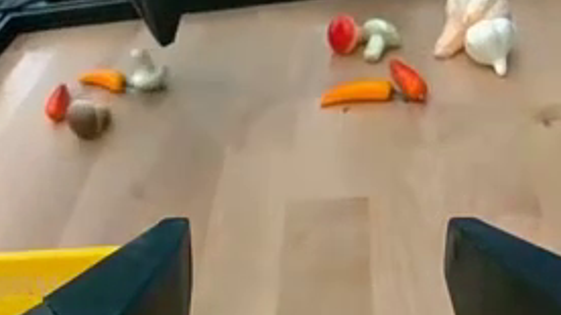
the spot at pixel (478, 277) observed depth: 9.5 cm
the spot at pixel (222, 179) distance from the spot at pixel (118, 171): 7.7 cm
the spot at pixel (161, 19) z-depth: 38.7 cm
